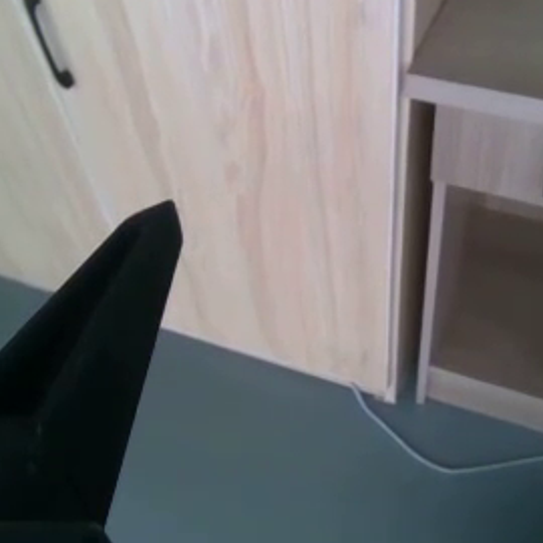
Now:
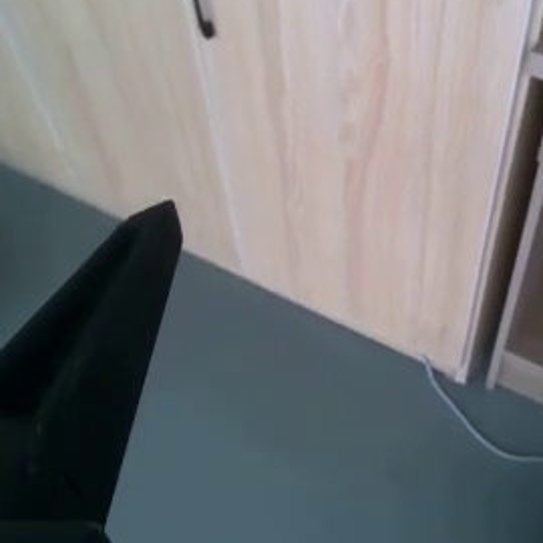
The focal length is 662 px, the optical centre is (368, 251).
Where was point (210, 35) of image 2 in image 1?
[68, 84]
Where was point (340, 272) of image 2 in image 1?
[251, 310]
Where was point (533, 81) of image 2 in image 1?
[413, 103]
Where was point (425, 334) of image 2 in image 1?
[347, 361]
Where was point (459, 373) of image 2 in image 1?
[387, 393]
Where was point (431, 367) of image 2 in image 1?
[358, 390]
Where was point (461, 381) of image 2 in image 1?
[391, 400]
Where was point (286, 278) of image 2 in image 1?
[196, 322]
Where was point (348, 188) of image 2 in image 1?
[244, 226]
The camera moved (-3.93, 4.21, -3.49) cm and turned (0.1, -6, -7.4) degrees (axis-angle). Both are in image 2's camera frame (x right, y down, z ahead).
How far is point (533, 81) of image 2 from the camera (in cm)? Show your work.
Same point in image 1: (413, 103)
Lens distortion: small
With the camera's turn undone = (413, 103) rotated by (-0.1, 6, 7.4) degrees = (502, 114)
Shift in y = 114 - 81 = 33 px
Pixels from centre = 114 - 251 = -137 px
Depth = (focal length * move down - pixels from centre * move ahead) / shift = (662 * 4.21 - (-137) * (-3.49)) / 33 = (2787.02 - 478.13) / 33 = 2308.89 / 33 = 70.0 cm
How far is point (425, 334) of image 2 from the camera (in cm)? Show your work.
Same point in image 1: (347, 361)
Lens distortion: small
With the camera's turn undone = (347, 361) rotated by (-0.1, 6, 7.4) degrees = (402, 363)
Shift in y = 363 - 334 = 29 px
Pixels from centre = 363 - 251 = 112 px
Depth = (focal length * move down - pixels from centre * move ahead) / shift = (662 * 4.21 - 112 * (-3.49)) / 29 = (2787.02 - (-390.88)) / 29 = 3177.9 / 29 = 109.6 cm
